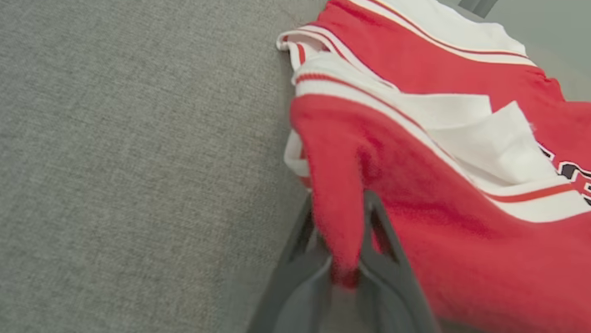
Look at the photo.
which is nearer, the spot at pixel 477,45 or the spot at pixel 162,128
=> the spot at pixel 162,128
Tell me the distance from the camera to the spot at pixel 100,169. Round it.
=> 14 cm
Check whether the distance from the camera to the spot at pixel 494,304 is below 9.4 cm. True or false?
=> false
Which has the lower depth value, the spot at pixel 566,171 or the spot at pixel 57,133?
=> the spot at pixel 57,133
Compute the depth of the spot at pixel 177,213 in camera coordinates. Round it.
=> 14 cm
